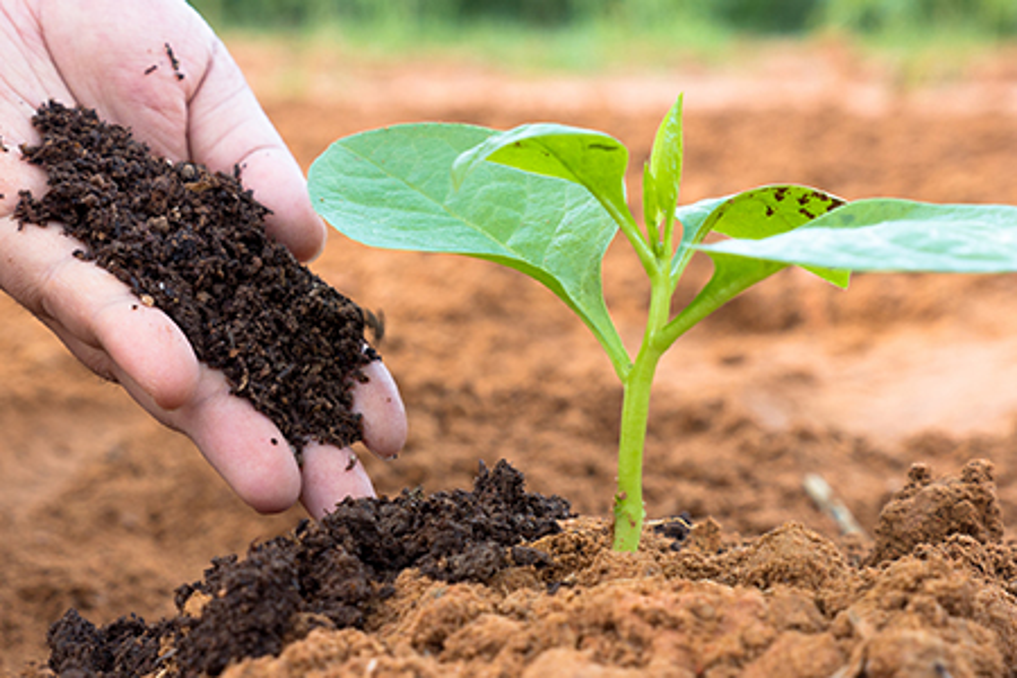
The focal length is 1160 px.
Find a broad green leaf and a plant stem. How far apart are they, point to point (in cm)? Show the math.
Broad green leaf: pixel (471, 213), depth ≈ 32.7 cm
Plant stem: pixel (638, 416), depth ≈ 29.8 cm
Gap in the image plane ≈ 7.1 cm
Depth gap = 32.7 − 29.8 = 2.9 cm
Distance = √(gap in the image plane² + depth gap²) = √(7.1² + 2.9²) = 7.7 cm
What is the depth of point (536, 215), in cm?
32.7
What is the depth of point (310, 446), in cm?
34.3
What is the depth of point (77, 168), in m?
0.352
